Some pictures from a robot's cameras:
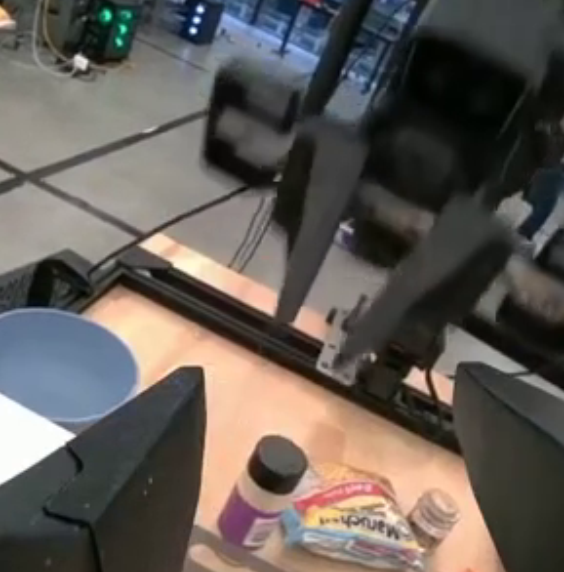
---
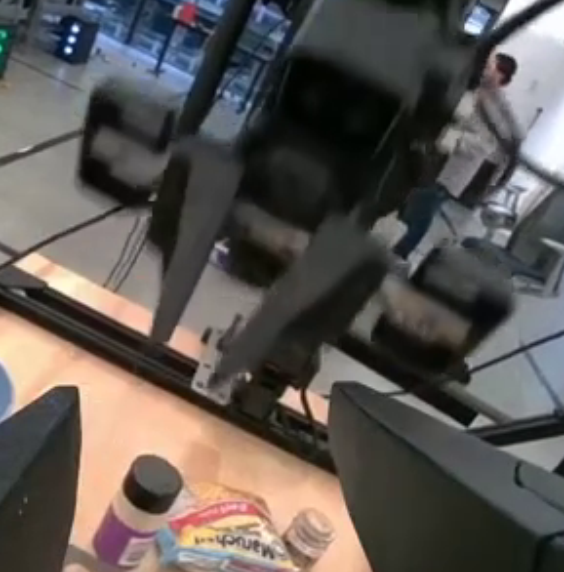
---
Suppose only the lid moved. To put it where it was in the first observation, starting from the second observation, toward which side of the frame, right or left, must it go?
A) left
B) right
B)
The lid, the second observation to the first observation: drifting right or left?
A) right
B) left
A)
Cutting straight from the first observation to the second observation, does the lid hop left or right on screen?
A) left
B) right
A)
